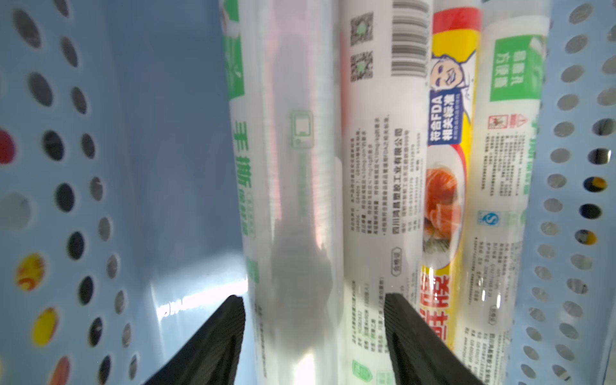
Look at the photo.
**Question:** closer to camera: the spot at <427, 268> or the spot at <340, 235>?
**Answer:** The spot at <340, 235>.

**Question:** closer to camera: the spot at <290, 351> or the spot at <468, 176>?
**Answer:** The spot at <290, 351>.

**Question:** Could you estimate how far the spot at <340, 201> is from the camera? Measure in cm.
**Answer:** Approximately 10.0 centimeters.

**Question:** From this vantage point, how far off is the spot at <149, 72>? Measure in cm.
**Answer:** Approximately 9.7 centimeters.

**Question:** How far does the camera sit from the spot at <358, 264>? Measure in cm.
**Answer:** Approximately 10.6 centimeters.

